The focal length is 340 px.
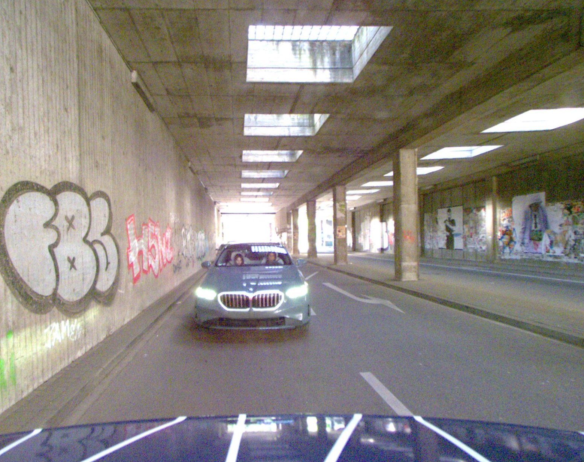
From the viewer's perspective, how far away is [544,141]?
13902mm

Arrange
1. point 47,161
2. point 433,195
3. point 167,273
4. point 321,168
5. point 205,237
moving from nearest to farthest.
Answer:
point 47,161 < point 167,273 < point 321,168 < point 205,237 < point 433,195

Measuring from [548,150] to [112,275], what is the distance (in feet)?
55.9

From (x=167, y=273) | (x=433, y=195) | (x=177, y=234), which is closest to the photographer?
(x=167, y=273)

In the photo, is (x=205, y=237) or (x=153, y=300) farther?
(x=205, y=237)

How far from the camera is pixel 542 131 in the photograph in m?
12.6

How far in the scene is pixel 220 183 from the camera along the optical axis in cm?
1949

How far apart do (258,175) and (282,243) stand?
72.6ft

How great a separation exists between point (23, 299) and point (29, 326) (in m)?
0.33

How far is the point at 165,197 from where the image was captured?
940 centimetres

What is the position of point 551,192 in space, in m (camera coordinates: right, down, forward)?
(10.77, -1.61, 16.48)

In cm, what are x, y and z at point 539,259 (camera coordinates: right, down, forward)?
(1077, 131, 1706)

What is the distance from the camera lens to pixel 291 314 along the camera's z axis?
16.6 ft

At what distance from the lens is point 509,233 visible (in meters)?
18.7

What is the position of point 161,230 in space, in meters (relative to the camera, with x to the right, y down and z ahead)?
(-3.64, -0.02, 8.89)

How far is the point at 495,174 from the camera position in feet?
63.8

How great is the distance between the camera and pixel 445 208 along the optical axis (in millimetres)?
23843

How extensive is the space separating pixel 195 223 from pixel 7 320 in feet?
44.3

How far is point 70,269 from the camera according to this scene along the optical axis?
3.89 meters

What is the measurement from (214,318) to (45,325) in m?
2.17

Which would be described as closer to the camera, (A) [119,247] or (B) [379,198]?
(A) [119,247]

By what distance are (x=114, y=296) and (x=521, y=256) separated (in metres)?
18.7

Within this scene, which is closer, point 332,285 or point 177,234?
point 177,234
